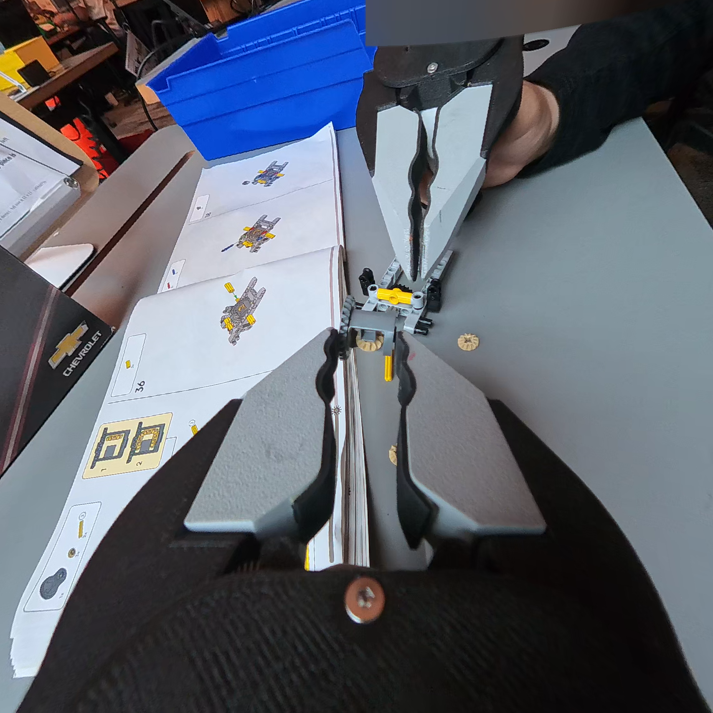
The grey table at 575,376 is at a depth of 18.1 cm.
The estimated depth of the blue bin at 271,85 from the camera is 42.8 cm.
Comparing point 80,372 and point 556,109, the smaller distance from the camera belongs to point 556,109.
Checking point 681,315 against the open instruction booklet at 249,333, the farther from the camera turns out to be the open instruction booklet at 249,333.
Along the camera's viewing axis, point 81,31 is 343.7 cm out.
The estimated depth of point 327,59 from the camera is 39.4 cm.
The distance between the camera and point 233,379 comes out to 24.3 cm.
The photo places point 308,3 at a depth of 51.0 cm.
